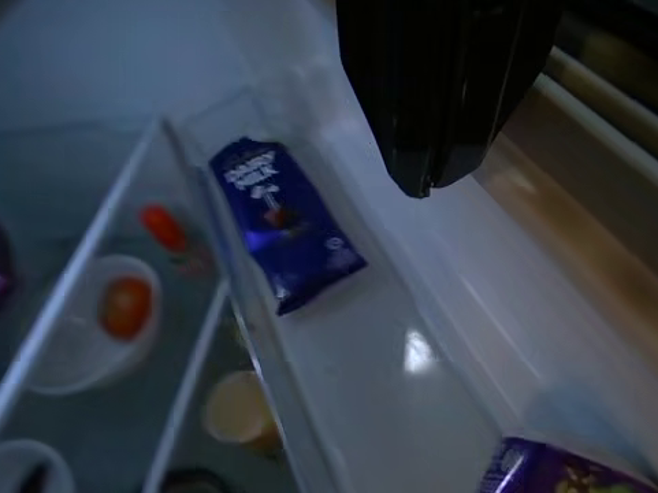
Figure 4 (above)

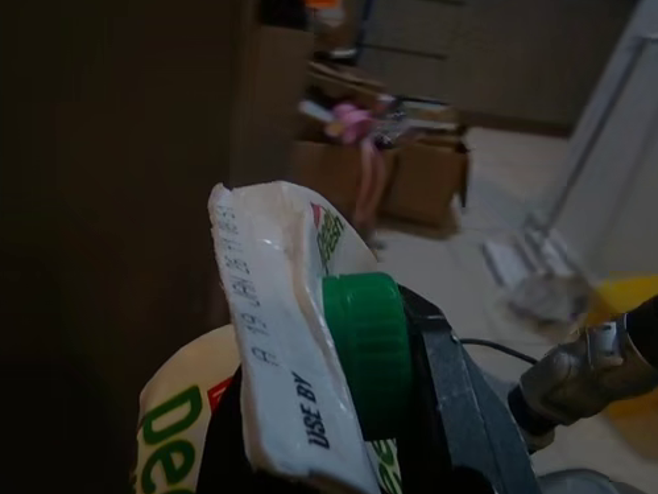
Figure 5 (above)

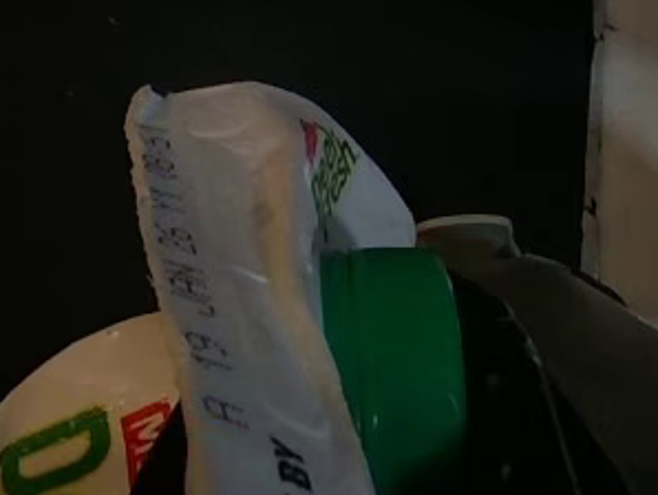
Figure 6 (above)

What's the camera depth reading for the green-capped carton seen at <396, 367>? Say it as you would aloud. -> three inches
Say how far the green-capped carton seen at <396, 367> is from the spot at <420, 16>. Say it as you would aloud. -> twenty-one inches
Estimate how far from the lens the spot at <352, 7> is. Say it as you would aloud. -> twenty-three inches
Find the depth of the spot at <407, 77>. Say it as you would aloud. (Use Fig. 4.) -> three inches
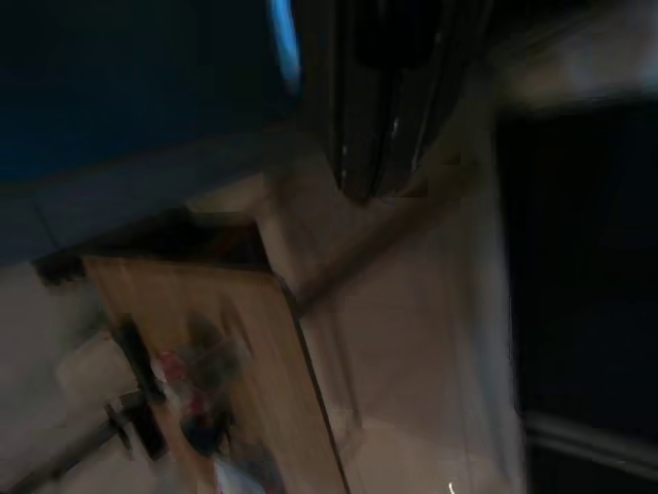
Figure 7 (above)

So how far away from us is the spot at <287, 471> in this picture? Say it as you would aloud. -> twenty-nine inches
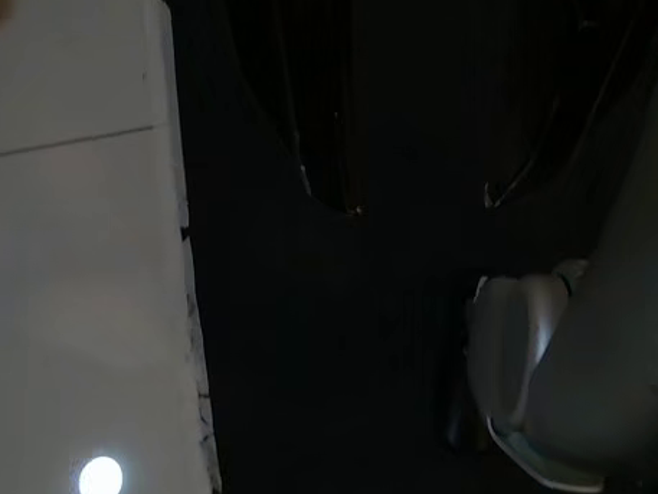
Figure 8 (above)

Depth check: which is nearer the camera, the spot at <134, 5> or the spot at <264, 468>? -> the spot at <264, 468>
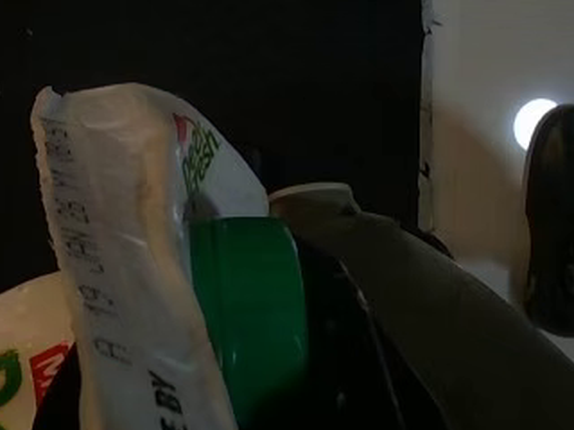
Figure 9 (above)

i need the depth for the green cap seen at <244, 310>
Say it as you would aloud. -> three inches
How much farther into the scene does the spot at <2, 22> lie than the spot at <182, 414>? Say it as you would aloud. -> nineteen inches
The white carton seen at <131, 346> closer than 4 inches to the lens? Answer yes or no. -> yes
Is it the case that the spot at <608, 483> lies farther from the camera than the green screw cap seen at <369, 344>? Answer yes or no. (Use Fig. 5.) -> yes
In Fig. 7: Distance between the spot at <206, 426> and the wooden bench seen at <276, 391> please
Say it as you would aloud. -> nine inches
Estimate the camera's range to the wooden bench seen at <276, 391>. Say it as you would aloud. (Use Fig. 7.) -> twenty-five inches
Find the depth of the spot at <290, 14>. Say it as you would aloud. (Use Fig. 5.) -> twenty-one inches
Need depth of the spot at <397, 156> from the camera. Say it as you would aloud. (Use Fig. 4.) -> three inches
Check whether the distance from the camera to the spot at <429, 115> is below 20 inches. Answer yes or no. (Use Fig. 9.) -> no
